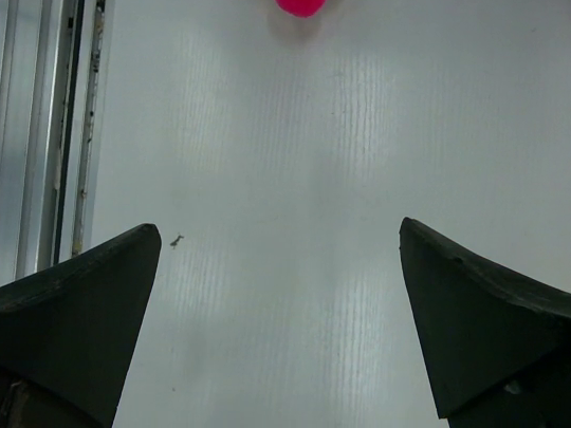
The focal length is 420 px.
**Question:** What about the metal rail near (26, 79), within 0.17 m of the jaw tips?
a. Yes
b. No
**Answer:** b.

